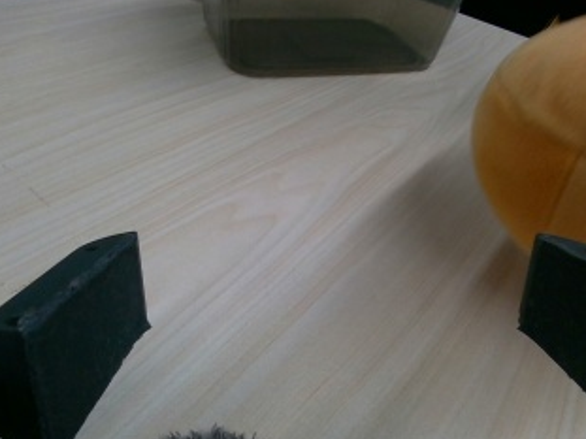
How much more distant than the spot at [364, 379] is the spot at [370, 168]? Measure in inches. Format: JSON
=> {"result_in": 3.9}
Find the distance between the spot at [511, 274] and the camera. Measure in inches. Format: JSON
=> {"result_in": 8.2}
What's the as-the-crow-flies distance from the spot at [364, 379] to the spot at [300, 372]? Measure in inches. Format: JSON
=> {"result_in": 1.0}
